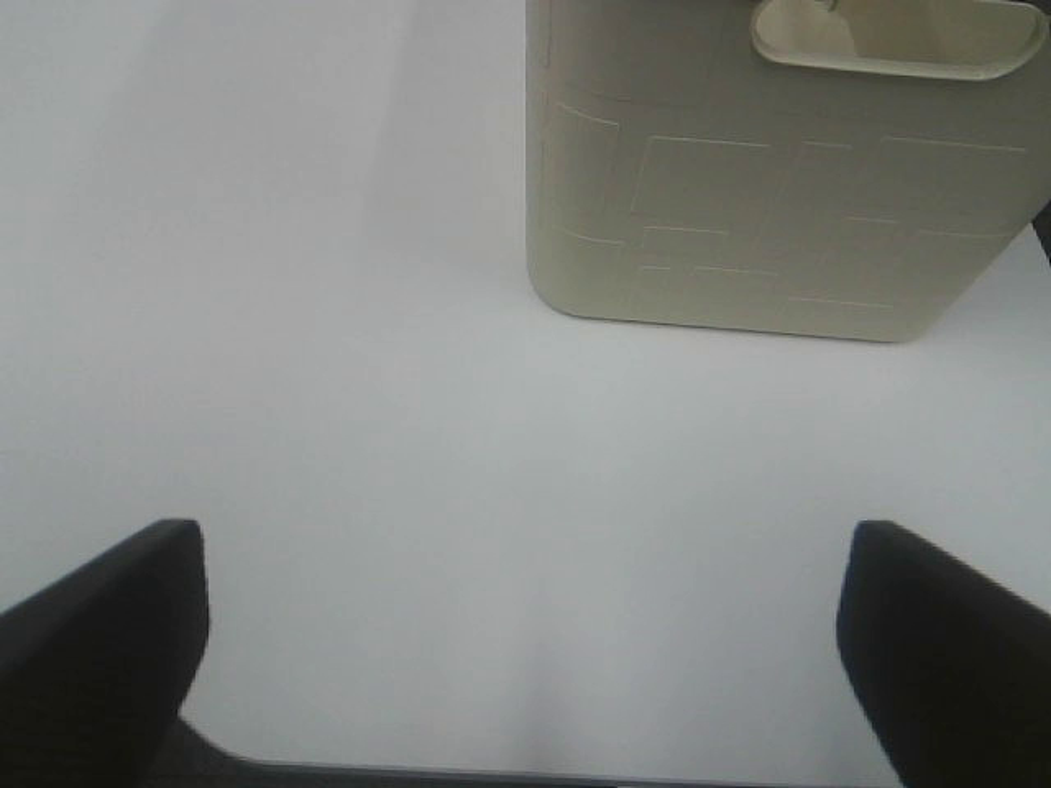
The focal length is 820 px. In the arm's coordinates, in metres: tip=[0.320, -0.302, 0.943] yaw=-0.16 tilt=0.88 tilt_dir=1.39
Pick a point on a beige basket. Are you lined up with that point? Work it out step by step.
Beige basket: pixel (739, 214)
Going straight down, the gripper lands at: (495, 731)
Offset right in the picture ≈ 0.094 m
Offset up in the picture ≈ 0.184 m
Picture right, in the arm's axes = (cos(yaw), sin(yaw)) = (cos(-0.16), sin(-0.16)) = (0.987, -0.159)
Picture up, in the arm's axes = (-sin(yaw), cos(yaw)) = (0.159, 0.987)
Move = offset right * picture right + offset up * picture up = 0.094 * (0.987, -0.159) + 0.184 * (0.159, 0.987) = (0.122, 0.167) m
Target = tip + move = (0.320, -0.302) + (0.122, 0.167) = (0.442, -0.135) m
Distance to move = sqrt(0.122^2 + 0.167^2) = 0.207 m
Lined up (within 0.02 m)? 0.207 >= 0.02, so no
